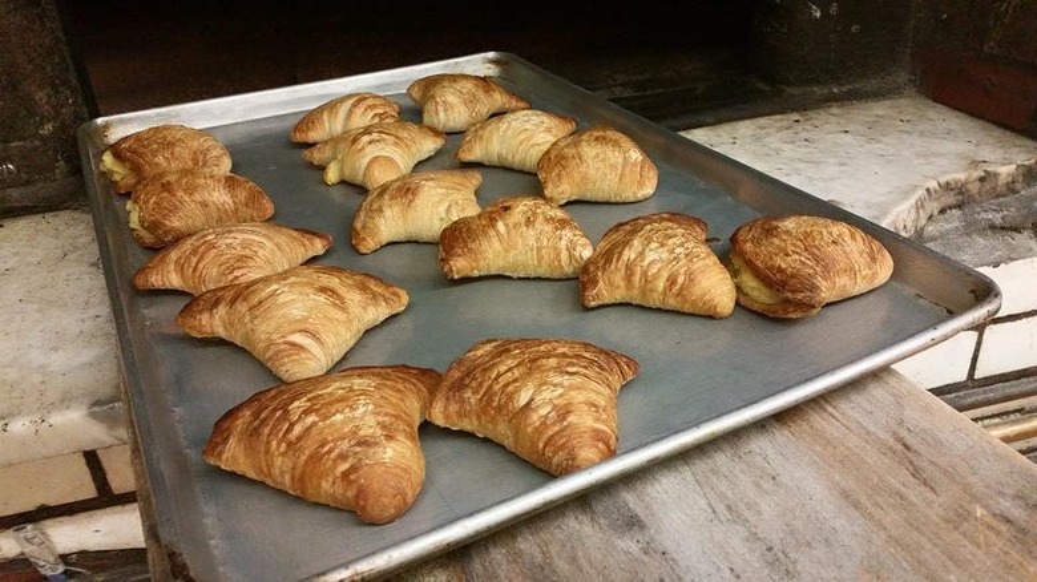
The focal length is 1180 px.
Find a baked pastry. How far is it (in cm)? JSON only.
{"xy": [333, 437], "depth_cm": 59.9}
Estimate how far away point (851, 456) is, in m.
0.614
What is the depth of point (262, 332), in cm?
69.6
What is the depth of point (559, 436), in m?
0.599
